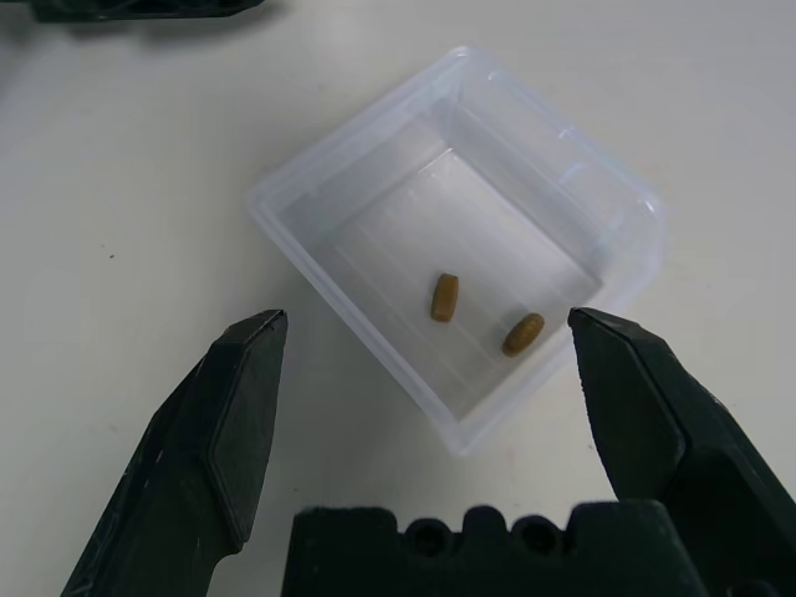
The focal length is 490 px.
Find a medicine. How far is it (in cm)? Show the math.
Pixel: (526, 330)
Endpoints: (504, 353), (540, 316)
Apparent size = √((540 - 504)² + (353 - 316)²) = 52 px
True size ≈ 2.0 cm
Depth = focal length · true size / apparent size = 490 · 2.0 / 52 = 18.8 cm
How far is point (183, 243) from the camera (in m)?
0.205
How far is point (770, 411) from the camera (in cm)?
17.3
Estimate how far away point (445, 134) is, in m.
0.223
